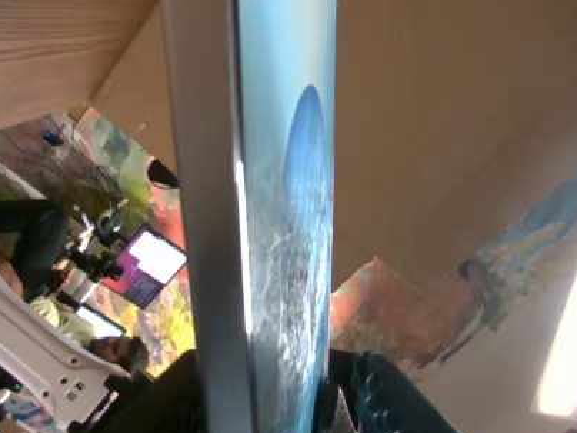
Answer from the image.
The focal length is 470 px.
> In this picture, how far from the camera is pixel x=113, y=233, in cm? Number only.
232.2
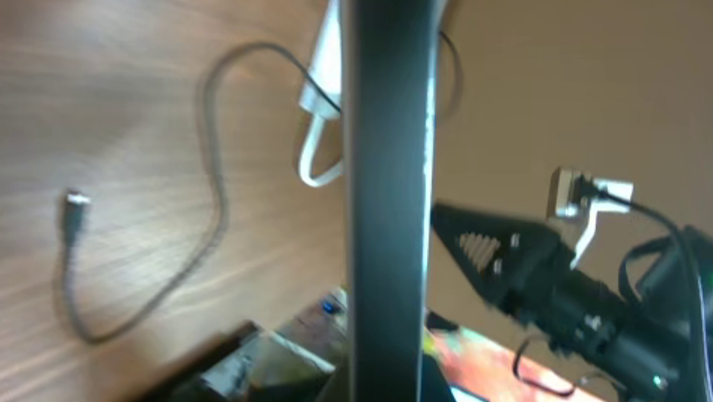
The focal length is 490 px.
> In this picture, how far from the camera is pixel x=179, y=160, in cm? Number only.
42.5
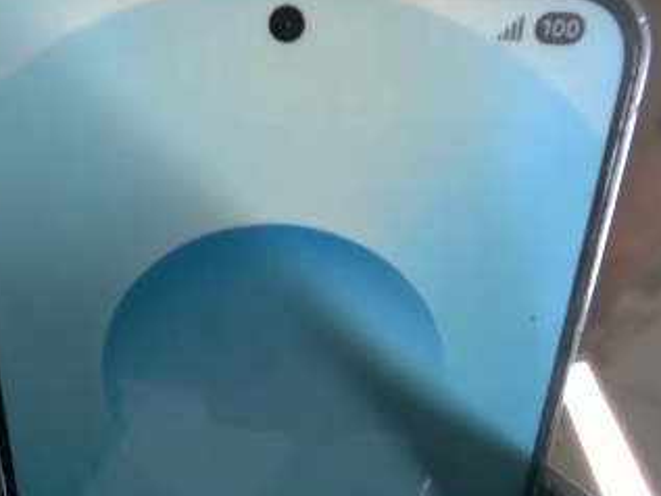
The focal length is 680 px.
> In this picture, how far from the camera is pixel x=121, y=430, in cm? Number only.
8.3
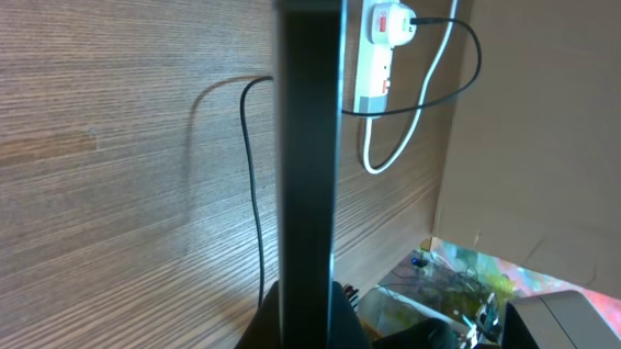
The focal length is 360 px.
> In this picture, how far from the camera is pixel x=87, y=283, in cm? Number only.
28.1
